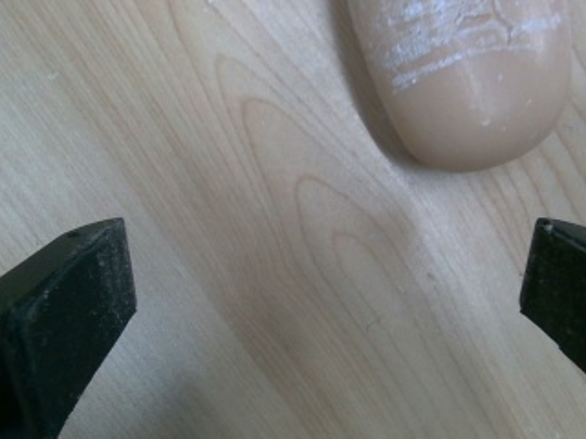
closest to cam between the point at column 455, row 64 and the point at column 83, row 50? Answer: The point at column 455, row 64.
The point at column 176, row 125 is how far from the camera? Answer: Approximately 0.125 m.
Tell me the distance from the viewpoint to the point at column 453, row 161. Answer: Approximately 0.111 m.
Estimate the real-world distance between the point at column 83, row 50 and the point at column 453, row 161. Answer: Approximately 0.115 m.
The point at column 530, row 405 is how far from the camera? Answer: Approximately 0.137 m.
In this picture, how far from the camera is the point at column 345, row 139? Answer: Approximately 0.127 m.
